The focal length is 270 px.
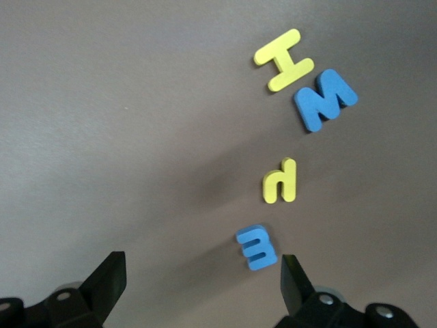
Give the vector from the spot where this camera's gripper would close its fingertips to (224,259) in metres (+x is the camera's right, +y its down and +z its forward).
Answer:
(0.013, 0.016, 0.058)

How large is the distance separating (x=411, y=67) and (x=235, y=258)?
0.194m

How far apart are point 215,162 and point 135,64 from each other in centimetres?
8.8

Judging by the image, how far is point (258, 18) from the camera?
172 mm

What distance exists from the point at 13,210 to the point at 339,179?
0.255 m

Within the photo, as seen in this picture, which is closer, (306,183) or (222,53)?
(222,53)

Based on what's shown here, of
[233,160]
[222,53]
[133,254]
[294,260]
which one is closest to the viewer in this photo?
[294,260]

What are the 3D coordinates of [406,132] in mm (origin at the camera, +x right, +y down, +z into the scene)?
(139, -26, 196)

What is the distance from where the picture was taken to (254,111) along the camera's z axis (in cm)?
18.9

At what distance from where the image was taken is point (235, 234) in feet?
0.709

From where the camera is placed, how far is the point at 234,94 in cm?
18.5

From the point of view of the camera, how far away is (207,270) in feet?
0.739

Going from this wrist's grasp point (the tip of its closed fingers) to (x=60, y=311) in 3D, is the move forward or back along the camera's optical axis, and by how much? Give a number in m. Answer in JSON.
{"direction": "back", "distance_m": 0.070}

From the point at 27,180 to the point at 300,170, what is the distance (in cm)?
20.7

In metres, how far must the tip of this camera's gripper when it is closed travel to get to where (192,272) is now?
0.069

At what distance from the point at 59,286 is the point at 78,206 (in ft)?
0.262

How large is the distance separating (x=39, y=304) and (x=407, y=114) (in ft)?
0.809

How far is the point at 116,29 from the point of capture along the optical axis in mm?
171

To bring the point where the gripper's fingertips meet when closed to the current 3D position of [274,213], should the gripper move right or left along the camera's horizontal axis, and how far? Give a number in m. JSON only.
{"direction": "right", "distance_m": 0.053}

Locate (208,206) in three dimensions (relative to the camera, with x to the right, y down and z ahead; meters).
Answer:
(-0.010, 0.031, 0.208)

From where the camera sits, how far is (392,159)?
20.2 cm

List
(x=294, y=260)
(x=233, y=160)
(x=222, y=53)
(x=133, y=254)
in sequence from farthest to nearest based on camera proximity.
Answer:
(x=133, y=254) > (x=233, y=160) > (x=222, y=53) > (x=294, y=260)

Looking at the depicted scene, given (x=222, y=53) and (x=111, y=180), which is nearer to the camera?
(x=222, y=53)

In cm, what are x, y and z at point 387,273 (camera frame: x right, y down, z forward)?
(14.6, 9.3, 23.1)

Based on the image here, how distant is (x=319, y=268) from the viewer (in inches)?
8.99

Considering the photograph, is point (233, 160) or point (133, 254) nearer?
point (233, 160)

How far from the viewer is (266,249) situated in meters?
0.213
